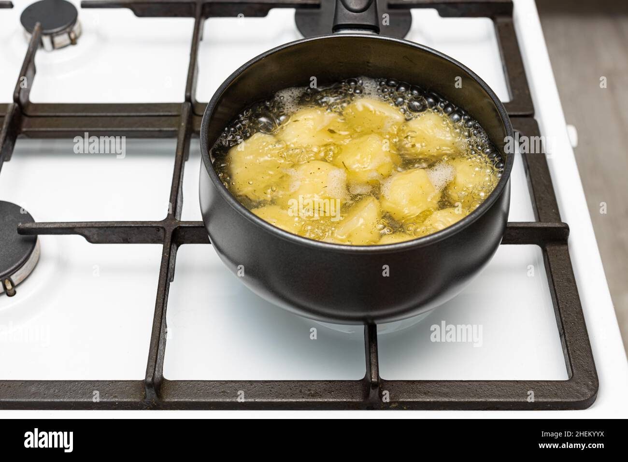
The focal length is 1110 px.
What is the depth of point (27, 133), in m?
0.714
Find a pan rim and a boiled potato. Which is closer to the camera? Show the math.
Pan rim: pixel (348, 247), depth: about 54.6 cm
Boiled potato: pixel (313, 128), depth: about 65.7 cm
Compare the depths: 54.6 < 65.7
Closer: pan rim
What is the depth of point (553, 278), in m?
0.642
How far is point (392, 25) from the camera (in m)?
0.802
